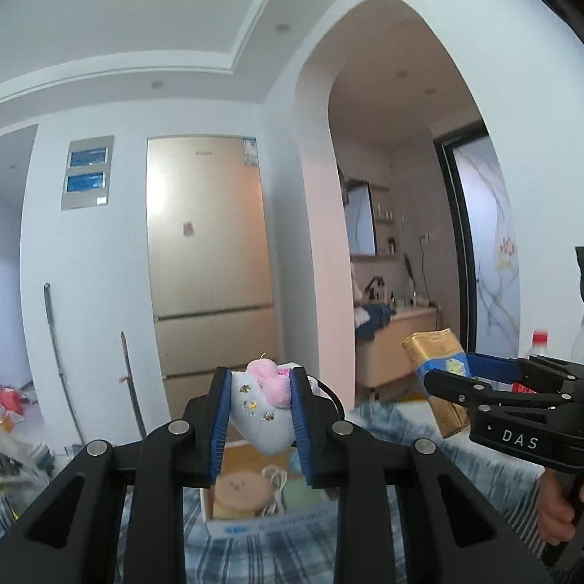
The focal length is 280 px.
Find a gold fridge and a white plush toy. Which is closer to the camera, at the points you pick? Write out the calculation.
Gold fridge: pixel (211, 270), depth ~ 113.8 cm
White plush toy: pixel (265, 420), depth ~ 10.5 cm
Depths: 10.5 < 113.8
Answer: white plush toy
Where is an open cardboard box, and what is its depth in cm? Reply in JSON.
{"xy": [260, 524], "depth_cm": 26.3}
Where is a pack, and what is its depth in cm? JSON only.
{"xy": [437, 349], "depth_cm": 18.6}
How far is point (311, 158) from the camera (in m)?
1.367
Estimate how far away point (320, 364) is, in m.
1.405
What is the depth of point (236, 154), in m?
1.156
